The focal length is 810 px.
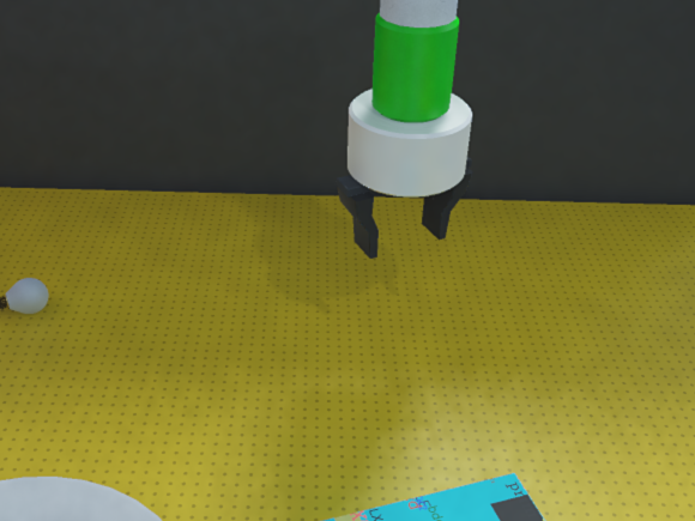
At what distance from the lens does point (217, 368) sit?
57.1 cm

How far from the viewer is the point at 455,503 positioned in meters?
0.41

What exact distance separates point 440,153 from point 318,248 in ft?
0.79

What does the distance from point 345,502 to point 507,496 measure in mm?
109

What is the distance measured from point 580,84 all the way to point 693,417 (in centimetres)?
31.5

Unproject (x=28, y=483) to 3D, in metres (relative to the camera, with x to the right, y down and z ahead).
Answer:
(-0.184, 0.129, 0.460)

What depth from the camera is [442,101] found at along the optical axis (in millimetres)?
477

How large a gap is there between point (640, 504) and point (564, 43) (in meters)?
0.40

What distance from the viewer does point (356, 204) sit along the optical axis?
0.50 m

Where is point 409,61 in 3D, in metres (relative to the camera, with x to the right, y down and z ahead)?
(0.035, -0.112, 0.456)

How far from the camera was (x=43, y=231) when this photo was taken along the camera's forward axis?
2.299 feet

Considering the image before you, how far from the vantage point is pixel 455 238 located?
72.3cm

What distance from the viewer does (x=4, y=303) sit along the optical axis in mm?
593

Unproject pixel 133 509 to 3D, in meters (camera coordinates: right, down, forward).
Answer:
(-0.120, 0.140, 0.450)

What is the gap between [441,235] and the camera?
55.4 cm

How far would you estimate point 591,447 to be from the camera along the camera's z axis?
0.53 metres
